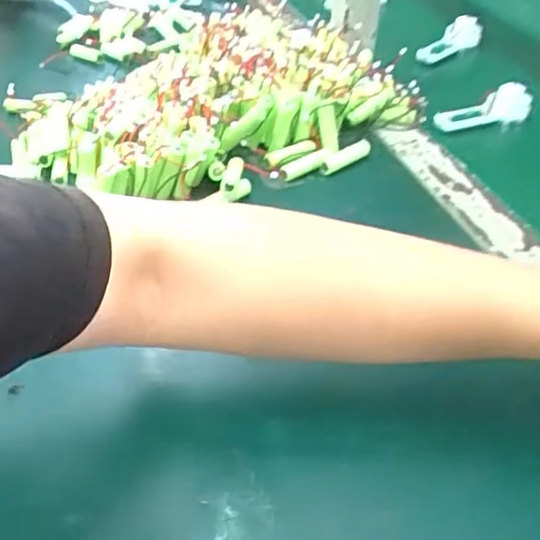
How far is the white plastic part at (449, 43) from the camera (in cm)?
75.1
